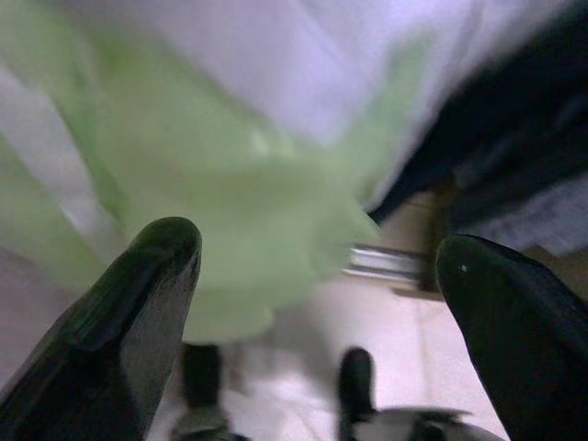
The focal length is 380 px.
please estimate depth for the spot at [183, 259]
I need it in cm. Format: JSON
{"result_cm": 8.4}
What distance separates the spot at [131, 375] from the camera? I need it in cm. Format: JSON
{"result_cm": 6.5}
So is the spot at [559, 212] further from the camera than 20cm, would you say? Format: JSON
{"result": true}
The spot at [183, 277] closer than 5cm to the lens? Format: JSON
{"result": false}
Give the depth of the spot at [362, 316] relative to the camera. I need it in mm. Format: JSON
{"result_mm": 721}
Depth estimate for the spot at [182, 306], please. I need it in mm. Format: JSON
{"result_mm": 91}
